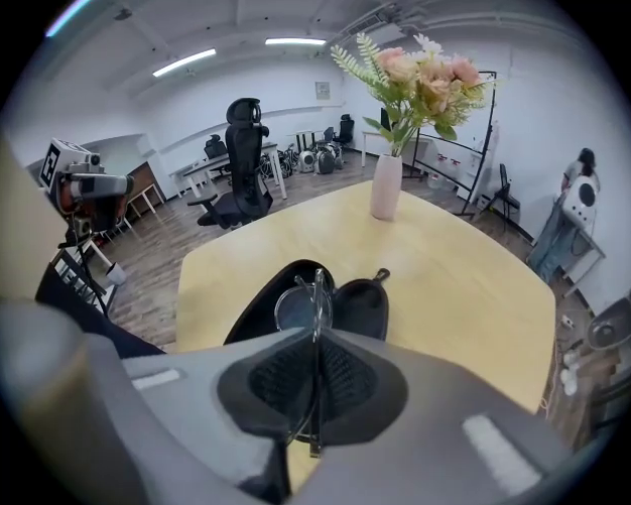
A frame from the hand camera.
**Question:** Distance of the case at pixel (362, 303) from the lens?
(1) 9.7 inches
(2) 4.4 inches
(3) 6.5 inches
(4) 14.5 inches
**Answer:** 3

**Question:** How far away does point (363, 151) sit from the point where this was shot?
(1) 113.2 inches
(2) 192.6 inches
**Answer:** 1

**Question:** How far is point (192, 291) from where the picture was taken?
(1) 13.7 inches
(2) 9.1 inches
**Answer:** 2

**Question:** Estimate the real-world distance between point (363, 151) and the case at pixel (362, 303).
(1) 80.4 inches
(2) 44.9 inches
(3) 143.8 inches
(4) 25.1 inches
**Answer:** 3

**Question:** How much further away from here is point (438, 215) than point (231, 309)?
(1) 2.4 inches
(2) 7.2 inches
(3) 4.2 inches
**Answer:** 3

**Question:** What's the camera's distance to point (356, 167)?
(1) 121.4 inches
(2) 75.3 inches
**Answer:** 1

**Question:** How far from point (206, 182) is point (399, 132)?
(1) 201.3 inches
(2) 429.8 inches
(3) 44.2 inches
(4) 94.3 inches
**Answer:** 1

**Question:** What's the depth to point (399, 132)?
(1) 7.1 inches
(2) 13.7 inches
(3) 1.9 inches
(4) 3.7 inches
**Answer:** 1

